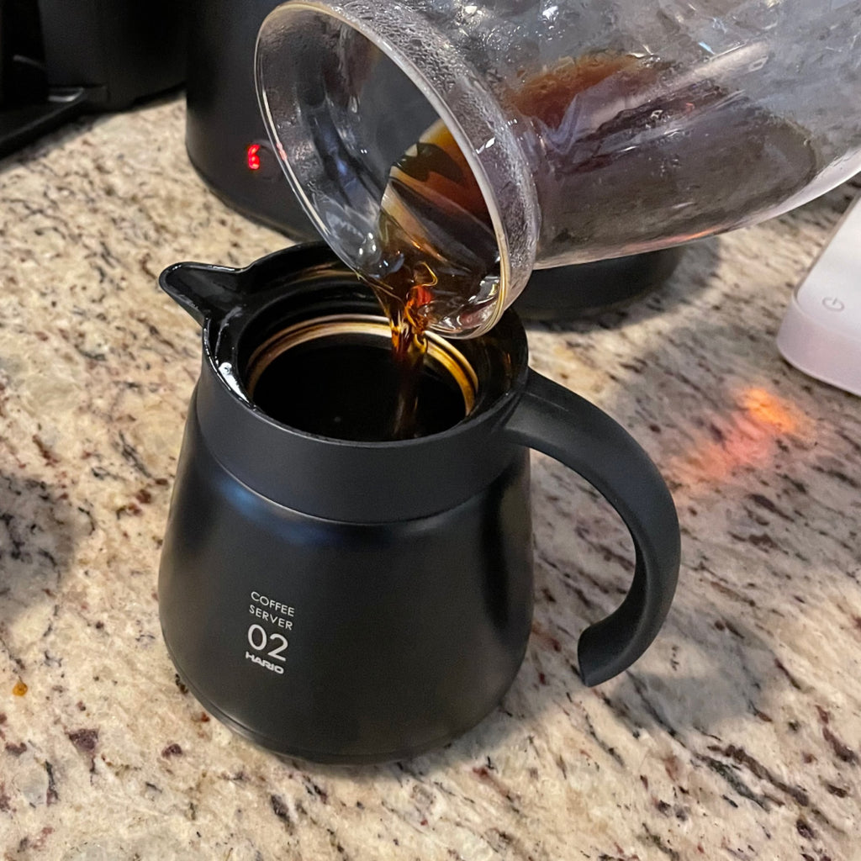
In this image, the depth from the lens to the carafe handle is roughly 49.0 cm.
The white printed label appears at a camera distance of 51.7 cm.
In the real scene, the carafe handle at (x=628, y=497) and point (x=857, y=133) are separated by 15.9 cm, point to point.
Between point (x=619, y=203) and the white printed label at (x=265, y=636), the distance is 18.8 cm.
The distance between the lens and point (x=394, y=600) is 50.5 cm.
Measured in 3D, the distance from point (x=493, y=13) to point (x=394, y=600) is 19.5 cm.
